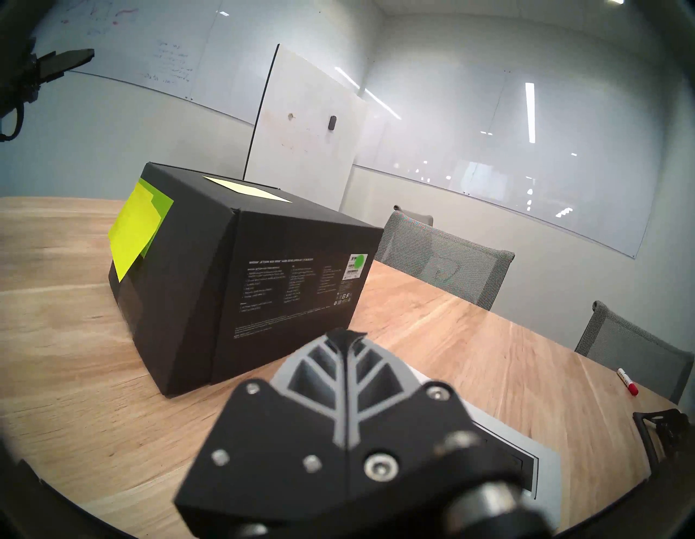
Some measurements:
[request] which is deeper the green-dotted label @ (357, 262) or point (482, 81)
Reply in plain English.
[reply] Looks like point (482, 81).
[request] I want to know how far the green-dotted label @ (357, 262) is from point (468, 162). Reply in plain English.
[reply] I get 2.41m.
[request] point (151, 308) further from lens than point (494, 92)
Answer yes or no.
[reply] no
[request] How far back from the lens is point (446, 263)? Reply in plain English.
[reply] Looks like 0.86m.
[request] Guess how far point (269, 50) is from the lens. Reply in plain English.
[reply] The camera is 1.88m from point (269, 50).
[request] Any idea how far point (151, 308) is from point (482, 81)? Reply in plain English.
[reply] Roughly 2.94m.
